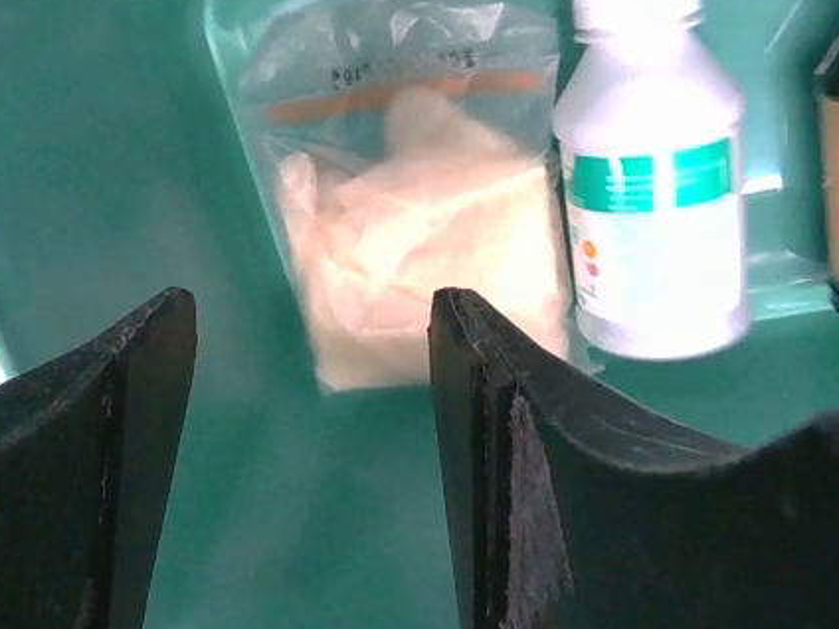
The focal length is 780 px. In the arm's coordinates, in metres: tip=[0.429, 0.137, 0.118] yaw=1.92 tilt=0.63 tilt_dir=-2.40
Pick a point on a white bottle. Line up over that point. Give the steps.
White bottle: at (650, 113)
Going straight down, the gripper lands at: (392, 193)
Offset right in the image ~ 0.064 m
Offset up in the image ~ 0.030 m
Image right, in the arm's axes = (cos(yaw), sin(yaw)) = (cos(1.92), sin(1.92)) = (-0.342, 0.940)
Image up, in the arm's axes = (-sin(yaw), cos(yaw)) = (-0.940, -0.342)
Move = offset right * image right + offset up * image up = 0.064 * (-0.342, 0.940) + 0.030 * (-0.940, -0.342) = (-0.050, 0.050) m
Target = tip + move = (0.429, 0.137) + (-0.050, 0.050) = (0.379, 0.187) m
Distance to move = sqrt((-0.050)**2 + 0.050**2) = 0.071 m
Lined up already (within 0.02 m)? 0.071 >= 0.02, so no
